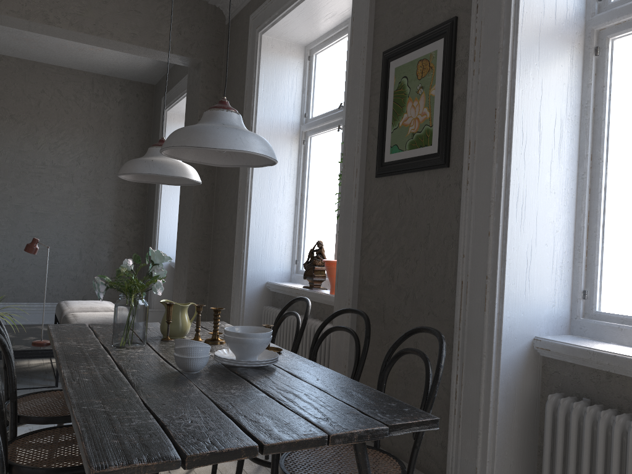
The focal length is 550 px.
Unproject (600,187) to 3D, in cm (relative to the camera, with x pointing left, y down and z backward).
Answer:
(-99, -19, -207)

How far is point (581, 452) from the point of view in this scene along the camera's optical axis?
180 centimetres

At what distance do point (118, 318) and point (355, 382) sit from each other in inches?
39.7

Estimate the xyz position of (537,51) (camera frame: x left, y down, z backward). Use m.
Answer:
(-0.72, -0.68, -2.00)

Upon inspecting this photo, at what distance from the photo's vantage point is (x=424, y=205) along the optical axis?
2.33 m

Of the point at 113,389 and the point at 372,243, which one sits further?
the point at 372,243

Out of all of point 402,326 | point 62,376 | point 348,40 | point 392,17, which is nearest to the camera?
point 62,376

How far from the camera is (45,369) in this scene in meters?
4.71

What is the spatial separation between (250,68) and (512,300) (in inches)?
120

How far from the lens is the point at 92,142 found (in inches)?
282

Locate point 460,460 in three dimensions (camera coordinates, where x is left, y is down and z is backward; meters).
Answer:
(-0.45, 0.83, -2.02)

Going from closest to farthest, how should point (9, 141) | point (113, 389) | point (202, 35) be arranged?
point (113, 389) → point (202, 35) → point (9, 141)

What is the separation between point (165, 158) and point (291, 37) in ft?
6.77

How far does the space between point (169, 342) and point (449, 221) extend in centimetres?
132

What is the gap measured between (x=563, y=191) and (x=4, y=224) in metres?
6.75

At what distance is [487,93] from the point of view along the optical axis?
202cm

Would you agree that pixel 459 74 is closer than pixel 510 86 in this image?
No

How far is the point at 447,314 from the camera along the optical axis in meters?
2.17

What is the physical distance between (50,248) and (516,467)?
6.60 meters

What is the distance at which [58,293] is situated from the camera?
698 cm

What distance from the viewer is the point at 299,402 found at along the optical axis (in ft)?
5.24

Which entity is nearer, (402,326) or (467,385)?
(467,385)

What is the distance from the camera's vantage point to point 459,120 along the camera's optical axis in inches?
85.9
